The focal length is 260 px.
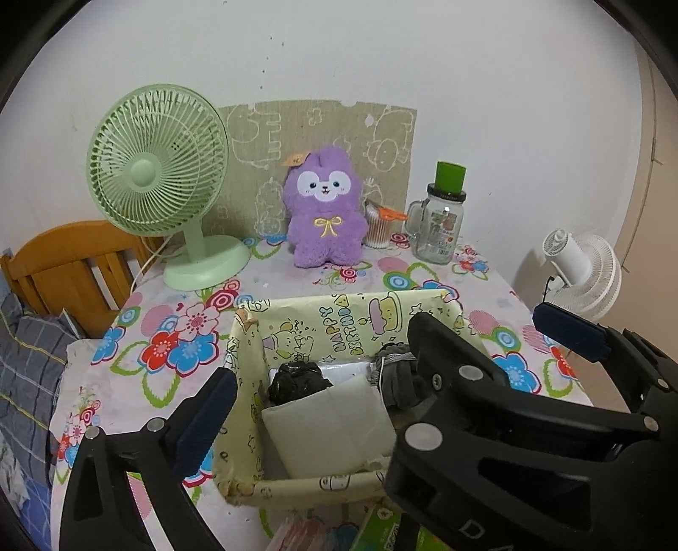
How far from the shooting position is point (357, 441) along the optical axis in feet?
0.546

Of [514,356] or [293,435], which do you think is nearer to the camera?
[293,435]

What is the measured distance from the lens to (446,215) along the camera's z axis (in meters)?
0.408

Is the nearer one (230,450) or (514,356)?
(230,450)

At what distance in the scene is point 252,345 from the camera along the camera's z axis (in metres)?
0.213

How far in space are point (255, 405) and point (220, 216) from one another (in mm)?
445

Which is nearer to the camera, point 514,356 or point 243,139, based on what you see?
point 514,356

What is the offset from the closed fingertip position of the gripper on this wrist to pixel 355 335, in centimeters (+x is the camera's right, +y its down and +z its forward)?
(1.3, 0.3, 11.5)

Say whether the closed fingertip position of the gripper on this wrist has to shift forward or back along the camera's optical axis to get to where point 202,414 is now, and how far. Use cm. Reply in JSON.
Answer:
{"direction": "back", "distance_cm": 5.2}

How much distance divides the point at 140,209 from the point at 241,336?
0.766ft

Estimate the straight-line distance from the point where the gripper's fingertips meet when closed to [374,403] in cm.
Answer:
7.2

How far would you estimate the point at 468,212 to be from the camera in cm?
56.2

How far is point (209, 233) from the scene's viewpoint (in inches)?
20.21

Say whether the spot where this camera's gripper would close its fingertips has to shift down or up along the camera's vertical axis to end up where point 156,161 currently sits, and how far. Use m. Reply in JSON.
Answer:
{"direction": "up", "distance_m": 0.192}

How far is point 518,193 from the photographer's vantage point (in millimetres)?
536

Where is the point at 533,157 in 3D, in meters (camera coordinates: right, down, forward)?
(0.502, -0.361, 0.472)

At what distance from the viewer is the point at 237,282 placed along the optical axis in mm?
400

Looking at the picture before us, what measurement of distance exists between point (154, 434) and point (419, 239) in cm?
46.9

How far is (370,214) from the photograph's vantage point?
470mm

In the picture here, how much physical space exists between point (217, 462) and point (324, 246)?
0.354 meters

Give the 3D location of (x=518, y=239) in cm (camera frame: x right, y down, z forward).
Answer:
(52.2, -16.6, 62.9)

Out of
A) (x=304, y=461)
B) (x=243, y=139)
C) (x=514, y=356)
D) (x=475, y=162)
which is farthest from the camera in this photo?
(x=475, y=162)

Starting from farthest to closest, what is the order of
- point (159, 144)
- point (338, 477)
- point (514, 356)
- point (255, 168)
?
point (255, 168) > point (514, 356) > point (159, 144) > point (338, 477)

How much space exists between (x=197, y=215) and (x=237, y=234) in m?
0.219

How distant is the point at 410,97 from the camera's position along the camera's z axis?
0.390m

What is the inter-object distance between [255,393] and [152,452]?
0.149 m

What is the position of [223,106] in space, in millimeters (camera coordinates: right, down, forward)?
(-221, -355, 355)
